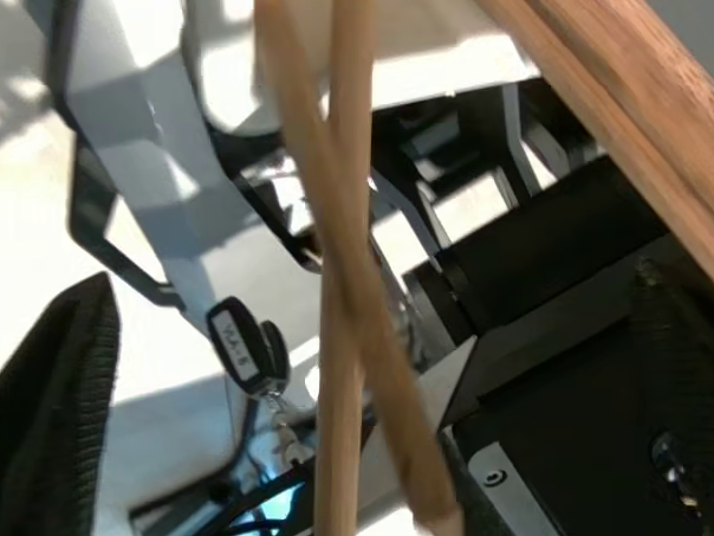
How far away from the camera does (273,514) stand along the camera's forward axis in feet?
1.18

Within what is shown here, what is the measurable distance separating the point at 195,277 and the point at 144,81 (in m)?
0.19

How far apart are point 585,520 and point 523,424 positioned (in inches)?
1.83

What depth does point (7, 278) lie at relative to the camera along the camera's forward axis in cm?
84.2

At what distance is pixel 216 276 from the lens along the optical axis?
64.1 cm

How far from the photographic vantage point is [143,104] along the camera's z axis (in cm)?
50.2

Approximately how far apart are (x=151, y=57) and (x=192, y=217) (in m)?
0.14

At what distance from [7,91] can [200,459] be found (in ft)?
2.60

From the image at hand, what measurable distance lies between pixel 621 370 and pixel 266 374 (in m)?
0.18

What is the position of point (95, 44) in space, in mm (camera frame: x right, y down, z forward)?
(-162, -137, 468)

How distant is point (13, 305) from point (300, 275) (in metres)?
0.40

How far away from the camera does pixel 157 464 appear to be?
125.1cm

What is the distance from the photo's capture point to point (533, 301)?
392mm

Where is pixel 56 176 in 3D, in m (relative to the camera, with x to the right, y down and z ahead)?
(-0.315, -0.094, 0.780)

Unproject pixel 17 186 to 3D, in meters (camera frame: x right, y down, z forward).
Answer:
(-0.351, -0.084, 0.766)

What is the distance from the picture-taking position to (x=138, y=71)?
48.5cm

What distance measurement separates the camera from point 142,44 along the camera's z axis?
47.5cm

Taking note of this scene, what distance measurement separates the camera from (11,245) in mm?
813
